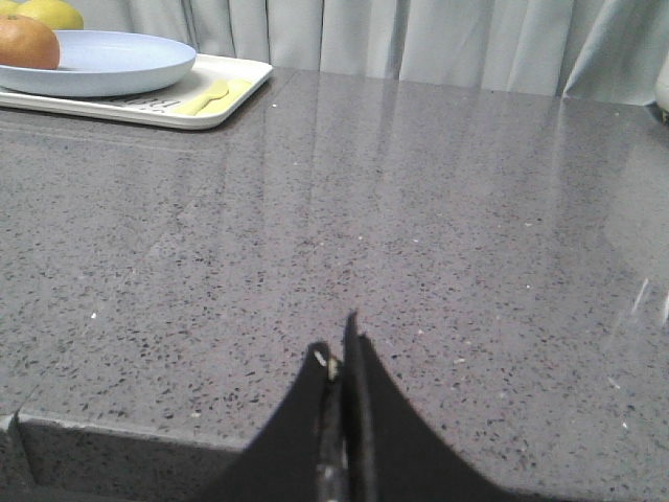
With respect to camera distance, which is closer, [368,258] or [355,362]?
[355,362]

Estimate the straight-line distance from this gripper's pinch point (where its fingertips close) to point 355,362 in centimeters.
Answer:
1.9

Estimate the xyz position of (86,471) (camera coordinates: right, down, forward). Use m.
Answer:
(-0.089, 0.084, 0.189)

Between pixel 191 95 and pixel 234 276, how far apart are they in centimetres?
34.6

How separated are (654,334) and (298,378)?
0.231 m

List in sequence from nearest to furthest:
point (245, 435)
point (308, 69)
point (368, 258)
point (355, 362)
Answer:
point (355, 362) → point (245, 435) → point (368, 258) → point (308, 69)

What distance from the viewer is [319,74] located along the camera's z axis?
2.322 feet

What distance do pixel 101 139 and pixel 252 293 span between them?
0.801 feet

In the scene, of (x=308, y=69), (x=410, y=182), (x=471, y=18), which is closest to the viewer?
(x=410, y=182)

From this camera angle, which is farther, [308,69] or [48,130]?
[308,69]

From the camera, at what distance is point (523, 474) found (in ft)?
0.587

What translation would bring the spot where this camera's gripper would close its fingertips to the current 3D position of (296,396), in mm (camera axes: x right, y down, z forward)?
(-9, -5, -28)

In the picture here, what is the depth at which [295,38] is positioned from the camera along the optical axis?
0.712 m

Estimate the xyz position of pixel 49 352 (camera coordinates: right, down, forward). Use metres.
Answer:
(-0.114, 0.046, 0.210)

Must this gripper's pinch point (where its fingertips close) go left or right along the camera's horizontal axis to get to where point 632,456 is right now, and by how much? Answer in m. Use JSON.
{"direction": "right", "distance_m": 0.107}

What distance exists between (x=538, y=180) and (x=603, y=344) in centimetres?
21.1

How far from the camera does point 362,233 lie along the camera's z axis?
12.63 inches

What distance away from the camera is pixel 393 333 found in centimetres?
23.9

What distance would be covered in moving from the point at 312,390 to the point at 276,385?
0.120 meters

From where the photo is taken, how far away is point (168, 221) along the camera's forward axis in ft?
1.025

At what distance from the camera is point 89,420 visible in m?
0.183

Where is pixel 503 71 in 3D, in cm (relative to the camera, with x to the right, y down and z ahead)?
(23.5, -22.9, 70.9)

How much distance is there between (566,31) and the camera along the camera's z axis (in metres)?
0.675

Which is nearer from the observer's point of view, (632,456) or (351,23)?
(632,456)

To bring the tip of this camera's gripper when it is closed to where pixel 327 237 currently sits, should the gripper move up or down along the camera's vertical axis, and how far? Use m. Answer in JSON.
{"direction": "up", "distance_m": 0.032}

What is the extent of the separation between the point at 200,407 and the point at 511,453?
114mm

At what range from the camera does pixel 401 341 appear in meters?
0.234
